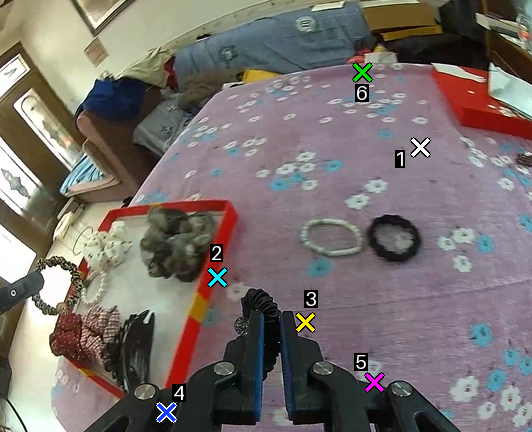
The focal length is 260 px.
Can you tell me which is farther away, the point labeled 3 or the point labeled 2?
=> the point labeled 2
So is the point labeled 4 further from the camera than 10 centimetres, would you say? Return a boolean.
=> false
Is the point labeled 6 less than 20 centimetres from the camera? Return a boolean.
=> false
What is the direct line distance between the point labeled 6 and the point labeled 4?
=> about 65.7 centimetres
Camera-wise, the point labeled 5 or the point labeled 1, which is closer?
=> the point labeled 5
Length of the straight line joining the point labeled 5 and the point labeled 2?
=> about 19.9 centimetres
